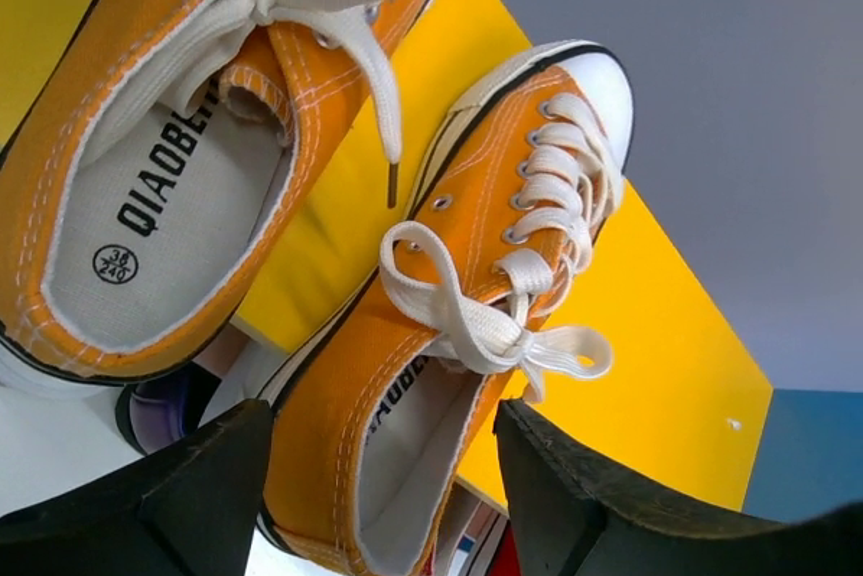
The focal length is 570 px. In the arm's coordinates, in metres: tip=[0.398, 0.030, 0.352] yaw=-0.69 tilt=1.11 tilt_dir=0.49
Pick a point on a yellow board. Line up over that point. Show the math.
Yellow board: pixel (2, 41)
Spot straight below the gripper: (369, 409)
Gap right in the image: about -0.086 m
Gap up in the image: about 0.101 m
Image right, in the arm's axes = (cos(yaw), sin(yaw)) = (cos(-0.69), sin(-0.69)) = (0.771, -0.637)
Image up, in the arm's axes = (-sin(yaw), cos(yaw)) = (0.637, 0.771)
Move = gap right * image right + gap up * image up = -0.086 * (0.771, -0.637) + 0.101 * (0.637, 0.771) = (-0.002, 0.133) m
New position = tip + move = (0.398, 0.030) + (-0.002, 0.133) = (0.396, 0.163) m
Length of the move = sqrt((-0.002)^2 + 0.133^2) = 0.133 m
Lined up before the move (within 0.02 m)? 0.133 >= 0.02, so no
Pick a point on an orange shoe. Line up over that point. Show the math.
Orange shoe: pixel (399, 435)
Spot straight below the gripper: (369, 409)
Gap right in the image: about 0.030 m
Gap up in the image: about -0.009 m
Image right, in the arm's axes = (cos(yaw), sin(yaw)) = (cos(-0.69), sin(-0.69)) = (0.771, -0.637)
Image up, in the arm's axes = (-sin(yaw), cos(yaw)) = (0.637, 0.771)
Move = gap right * image right + gap up * image up = 0.030 * (0.771, -0.637) + (-0.009) * (0.637, 0.771) = (0.017, -0.026) m
New position = tip + move = (0.398, 0.030) + (0.017, -0.026) = (0.415, 0.004) m
Length of the move = sqrt(0.017^2 + (-0.026)^2) = 0.031 m
Lined up before the move (within 0.02 m)? 0.031 >= 0.02, so no
